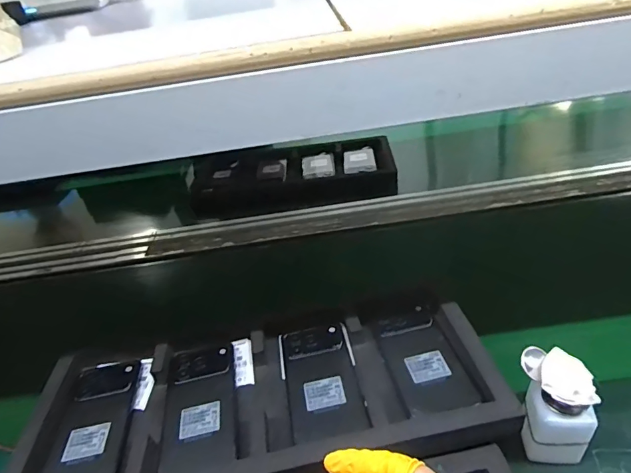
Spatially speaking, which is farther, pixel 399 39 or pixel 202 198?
pixel 202 198

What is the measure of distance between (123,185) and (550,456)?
1.34 metres

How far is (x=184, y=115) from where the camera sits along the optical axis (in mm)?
307

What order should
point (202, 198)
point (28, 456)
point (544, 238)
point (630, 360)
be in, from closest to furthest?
point (28, 456) < point (630, 360) < point (544, 238) < point (202, 198)

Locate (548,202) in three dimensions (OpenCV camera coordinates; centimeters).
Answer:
(44.7, -6.5, 82.2)

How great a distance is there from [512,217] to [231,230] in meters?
0.56

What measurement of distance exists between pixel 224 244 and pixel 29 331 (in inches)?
22.05

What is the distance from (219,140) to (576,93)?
0.848 ft

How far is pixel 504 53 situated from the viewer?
0.966 feet

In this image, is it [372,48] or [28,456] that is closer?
[372,48]

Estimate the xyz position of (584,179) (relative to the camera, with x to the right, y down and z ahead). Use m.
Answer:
(0.561, -0.117, 0.895)

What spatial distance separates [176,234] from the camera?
907mm

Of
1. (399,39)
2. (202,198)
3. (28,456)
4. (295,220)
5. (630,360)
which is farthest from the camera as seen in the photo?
(202,198)

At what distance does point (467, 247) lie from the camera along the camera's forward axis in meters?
0.87

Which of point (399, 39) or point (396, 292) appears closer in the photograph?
point (399, 39)

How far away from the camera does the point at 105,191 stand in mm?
1374

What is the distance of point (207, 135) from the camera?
0.32 metres

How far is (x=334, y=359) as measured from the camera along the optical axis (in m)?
0.49

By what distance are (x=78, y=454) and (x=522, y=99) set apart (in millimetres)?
502

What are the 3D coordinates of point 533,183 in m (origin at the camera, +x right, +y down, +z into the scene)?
(0.465, -0.112, 0.917)

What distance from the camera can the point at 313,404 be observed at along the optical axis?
1.424 ft

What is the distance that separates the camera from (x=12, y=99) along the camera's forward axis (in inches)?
10.99

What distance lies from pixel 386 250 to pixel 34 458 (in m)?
0.70
